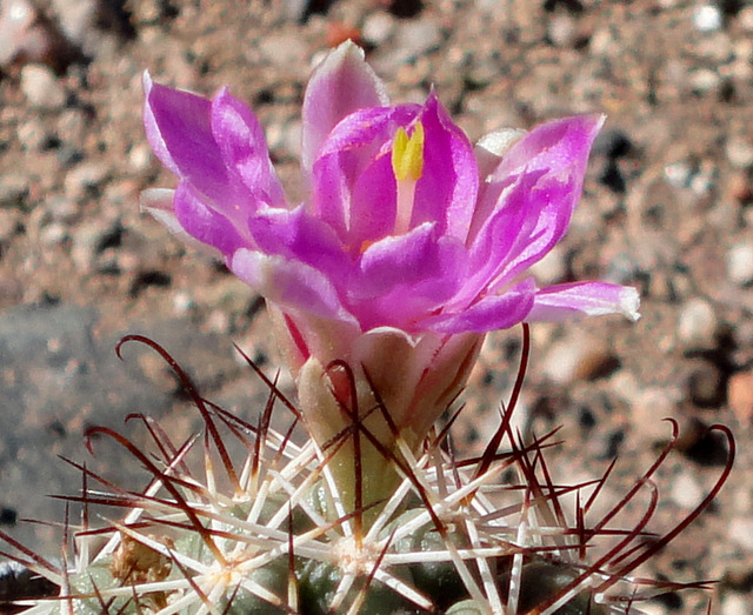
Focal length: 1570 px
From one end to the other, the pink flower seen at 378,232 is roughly 1in.
